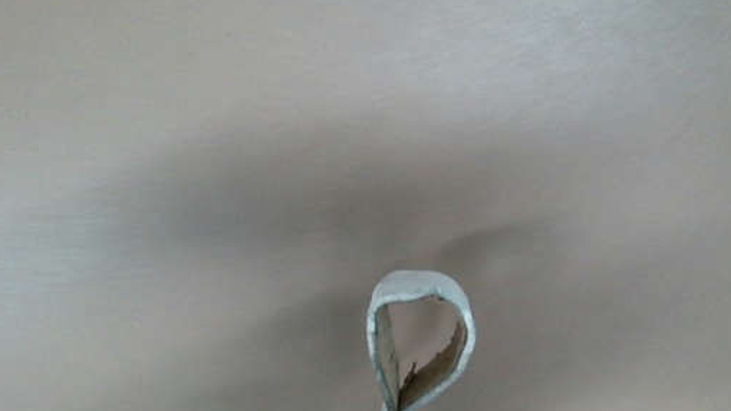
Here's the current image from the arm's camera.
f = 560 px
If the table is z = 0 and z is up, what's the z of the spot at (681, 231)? Its height is 0.0 cm.
